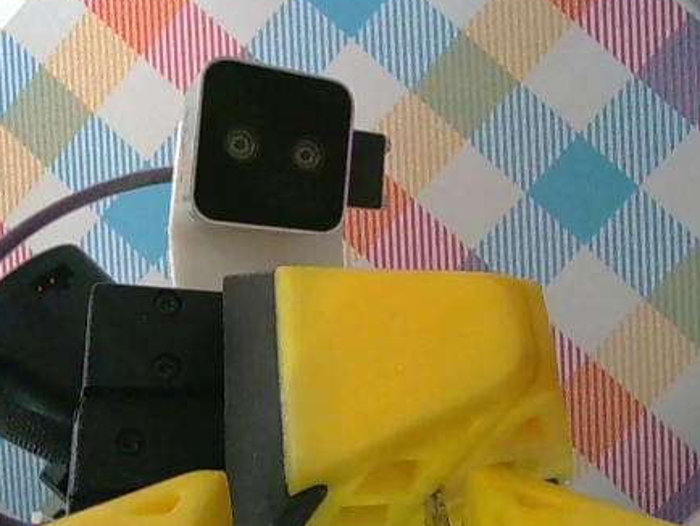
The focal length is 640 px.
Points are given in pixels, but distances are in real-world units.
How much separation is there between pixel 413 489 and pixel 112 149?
2.354 feet

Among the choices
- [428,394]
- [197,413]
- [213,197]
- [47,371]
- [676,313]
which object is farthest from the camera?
[676,313]

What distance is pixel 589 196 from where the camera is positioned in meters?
0.704

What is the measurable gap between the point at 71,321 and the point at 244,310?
114 mm

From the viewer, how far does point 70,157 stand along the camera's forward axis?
0.733 metres

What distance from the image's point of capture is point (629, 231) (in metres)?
0.703

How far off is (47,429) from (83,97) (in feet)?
2.049

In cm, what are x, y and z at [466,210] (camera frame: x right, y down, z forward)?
(13.0, -5.9, 71.1)

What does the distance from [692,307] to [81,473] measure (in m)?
0.719

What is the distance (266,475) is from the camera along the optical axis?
9.4cm

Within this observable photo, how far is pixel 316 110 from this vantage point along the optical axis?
16.8 cm

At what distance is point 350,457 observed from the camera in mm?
83

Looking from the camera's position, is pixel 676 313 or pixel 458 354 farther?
pixel 676 313

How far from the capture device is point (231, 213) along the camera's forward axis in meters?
0.162

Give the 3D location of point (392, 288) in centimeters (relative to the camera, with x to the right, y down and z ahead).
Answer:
(0.6, 0.4, 9.0)

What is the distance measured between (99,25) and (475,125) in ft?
1.470

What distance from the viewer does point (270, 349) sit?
9.8 centimetres

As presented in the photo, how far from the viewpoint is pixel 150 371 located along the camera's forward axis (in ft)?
0.447

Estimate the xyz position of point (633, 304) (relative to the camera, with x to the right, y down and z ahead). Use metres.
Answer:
(0.312, 0.045, 0.705)

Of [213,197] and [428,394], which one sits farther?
[213,197]

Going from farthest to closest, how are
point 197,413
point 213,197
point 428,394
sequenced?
point 213,197 > point 197,413 > point 428,394

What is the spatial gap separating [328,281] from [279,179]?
78 millimetres
